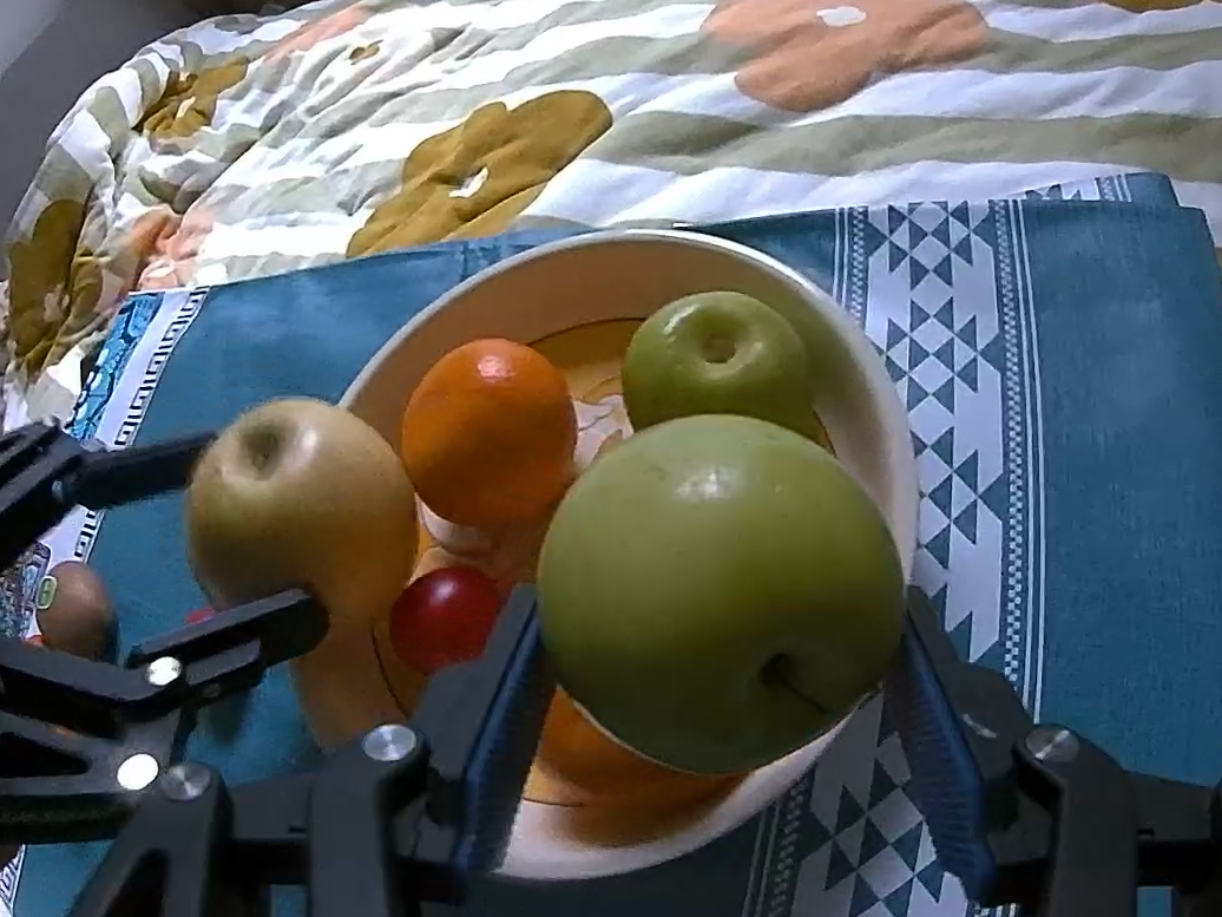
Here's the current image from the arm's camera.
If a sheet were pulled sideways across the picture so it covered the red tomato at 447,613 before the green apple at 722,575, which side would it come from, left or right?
left

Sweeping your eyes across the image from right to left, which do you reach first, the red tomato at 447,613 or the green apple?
the green apple

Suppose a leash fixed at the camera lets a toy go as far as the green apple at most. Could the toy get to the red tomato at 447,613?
no

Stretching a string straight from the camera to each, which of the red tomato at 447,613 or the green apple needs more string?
the red tomato

